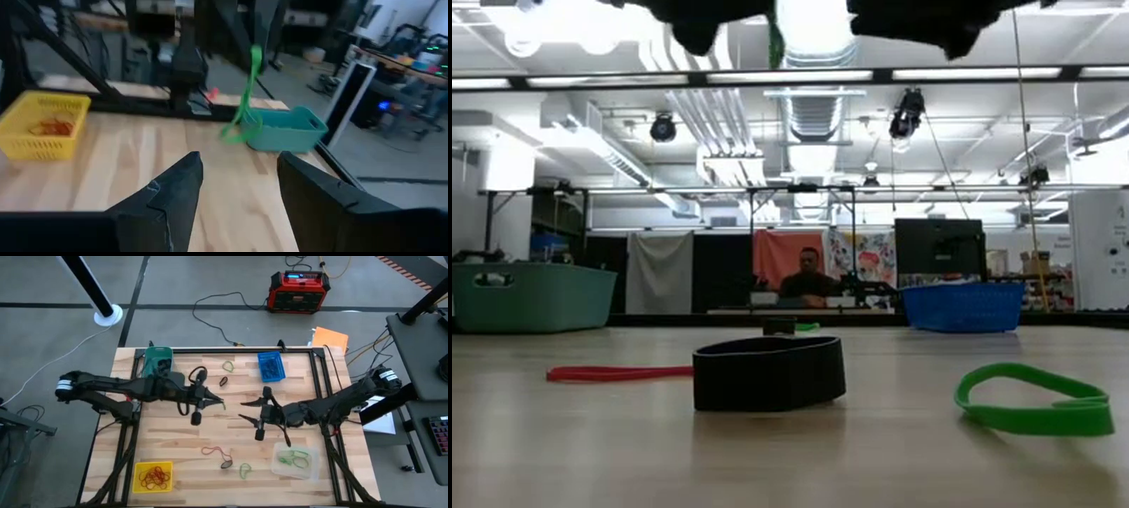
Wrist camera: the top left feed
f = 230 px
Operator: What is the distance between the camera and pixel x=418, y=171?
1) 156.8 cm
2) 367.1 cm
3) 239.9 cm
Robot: 3
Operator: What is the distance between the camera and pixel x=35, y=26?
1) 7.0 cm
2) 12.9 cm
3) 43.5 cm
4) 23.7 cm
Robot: 3
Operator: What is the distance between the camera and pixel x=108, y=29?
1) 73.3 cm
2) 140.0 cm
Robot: 2
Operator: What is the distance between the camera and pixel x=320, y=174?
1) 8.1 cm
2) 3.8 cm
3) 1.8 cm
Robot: 1
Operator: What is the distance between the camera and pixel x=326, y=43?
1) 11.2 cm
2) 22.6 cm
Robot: 2
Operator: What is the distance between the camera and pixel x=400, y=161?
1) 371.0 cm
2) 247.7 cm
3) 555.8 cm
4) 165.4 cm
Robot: 2
